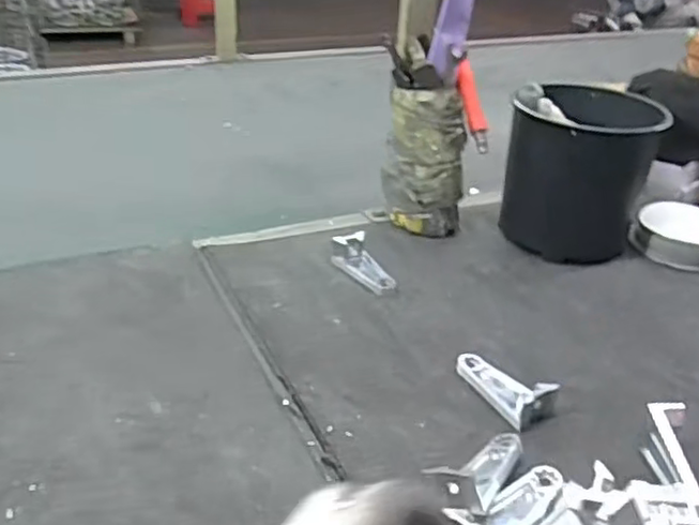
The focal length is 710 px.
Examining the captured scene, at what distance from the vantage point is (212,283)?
769 mm

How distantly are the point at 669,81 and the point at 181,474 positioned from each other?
2.830 feet

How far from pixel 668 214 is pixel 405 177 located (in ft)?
1.14

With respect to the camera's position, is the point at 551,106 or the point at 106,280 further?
the point at 551,106

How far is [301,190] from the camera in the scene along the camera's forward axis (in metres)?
1.12

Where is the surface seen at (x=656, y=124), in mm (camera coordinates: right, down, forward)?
(352, -158, 805)

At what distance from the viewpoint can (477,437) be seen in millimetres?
590

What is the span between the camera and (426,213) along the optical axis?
884 mm

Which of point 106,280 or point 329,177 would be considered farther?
point 329,177

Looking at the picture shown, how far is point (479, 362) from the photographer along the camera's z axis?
0.67 metres

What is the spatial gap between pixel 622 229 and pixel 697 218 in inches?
4.58

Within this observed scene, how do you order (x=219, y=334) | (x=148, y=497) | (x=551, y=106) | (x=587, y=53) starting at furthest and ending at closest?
(x=587, y=53) → (x=551, y=106) → (x=219, y=334) → (x=148, y=497)

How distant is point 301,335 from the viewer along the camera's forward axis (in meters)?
0.70

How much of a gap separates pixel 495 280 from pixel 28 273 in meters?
0.51

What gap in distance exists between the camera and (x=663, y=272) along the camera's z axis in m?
0.86

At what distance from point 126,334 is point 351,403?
22.9 centimetres

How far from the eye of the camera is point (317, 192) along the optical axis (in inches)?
43.13

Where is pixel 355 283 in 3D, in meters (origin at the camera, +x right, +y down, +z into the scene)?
(0.007, 0.023, 0.789)

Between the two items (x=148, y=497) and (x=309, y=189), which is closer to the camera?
(x=148, y=497)

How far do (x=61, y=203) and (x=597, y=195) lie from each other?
0.88m

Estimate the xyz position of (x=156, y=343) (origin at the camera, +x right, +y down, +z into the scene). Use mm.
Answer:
(-183, 77, 675)

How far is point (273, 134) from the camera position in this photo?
130.4 centimetres

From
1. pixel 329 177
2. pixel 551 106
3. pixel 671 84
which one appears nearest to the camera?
pixel 551 106
